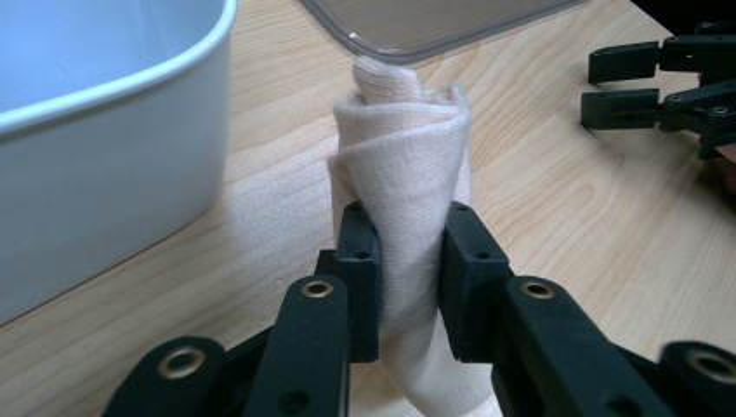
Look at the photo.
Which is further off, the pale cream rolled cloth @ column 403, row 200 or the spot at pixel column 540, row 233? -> the spot at pixel column 540, row 233
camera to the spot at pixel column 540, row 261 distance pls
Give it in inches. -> 7.1 inches
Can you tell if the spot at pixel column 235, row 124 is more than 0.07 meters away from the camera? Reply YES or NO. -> YES
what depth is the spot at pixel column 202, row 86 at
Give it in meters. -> 0.086 meters
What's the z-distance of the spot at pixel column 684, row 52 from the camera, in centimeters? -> 24.1 centimeters
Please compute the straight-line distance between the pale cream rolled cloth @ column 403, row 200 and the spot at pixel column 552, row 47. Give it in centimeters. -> 27.1 centimeters
